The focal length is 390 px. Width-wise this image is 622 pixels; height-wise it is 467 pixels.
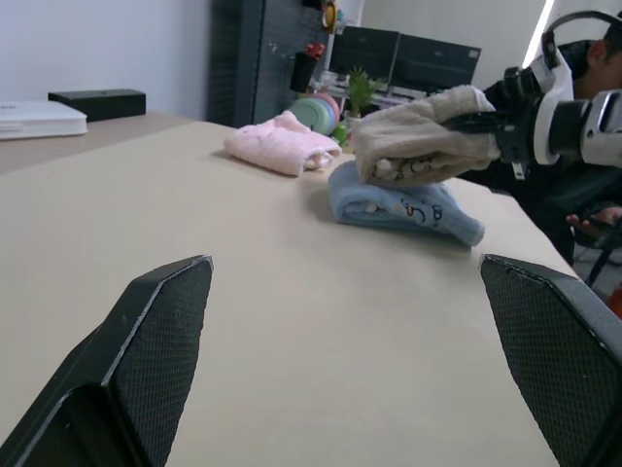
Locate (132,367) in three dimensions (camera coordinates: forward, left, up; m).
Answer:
(0.062, 0.029, -0.022)

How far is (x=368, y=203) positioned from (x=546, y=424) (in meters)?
0.32

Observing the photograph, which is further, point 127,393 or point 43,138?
point 43,138

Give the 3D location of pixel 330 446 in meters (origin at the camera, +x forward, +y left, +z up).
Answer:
(0.165, -0.009, -0.092)

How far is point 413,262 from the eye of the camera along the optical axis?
0.35 meters

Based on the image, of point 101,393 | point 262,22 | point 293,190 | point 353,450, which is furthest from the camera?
point 262,22

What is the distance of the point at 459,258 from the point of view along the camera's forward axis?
0.37 metres

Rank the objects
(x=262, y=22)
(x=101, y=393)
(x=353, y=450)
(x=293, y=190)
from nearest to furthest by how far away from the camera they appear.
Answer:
(x=101, y=393) < (x=353, y=450) < (x=293, y=190) < (x=262, y=22)

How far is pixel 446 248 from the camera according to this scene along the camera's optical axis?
386mm

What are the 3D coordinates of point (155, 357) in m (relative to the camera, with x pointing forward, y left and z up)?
(0.068, 0.028, -0.022)

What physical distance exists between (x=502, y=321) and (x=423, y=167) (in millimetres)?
320

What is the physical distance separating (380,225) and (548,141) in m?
0.17

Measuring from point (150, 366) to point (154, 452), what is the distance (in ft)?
0.05

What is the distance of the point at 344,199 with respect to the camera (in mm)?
390

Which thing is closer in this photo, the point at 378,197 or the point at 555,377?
the point at 555,377

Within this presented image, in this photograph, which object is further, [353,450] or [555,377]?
[353,450]

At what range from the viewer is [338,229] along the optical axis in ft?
1.27

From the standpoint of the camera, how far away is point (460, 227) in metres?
0.39

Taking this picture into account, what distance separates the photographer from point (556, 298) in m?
0.07

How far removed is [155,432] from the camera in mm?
67

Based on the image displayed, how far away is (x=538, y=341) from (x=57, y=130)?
1.950ft

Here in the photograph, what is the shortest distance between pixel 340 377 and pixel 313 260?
128mm

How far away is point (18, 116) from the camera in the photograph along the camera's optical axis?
465 millimetres
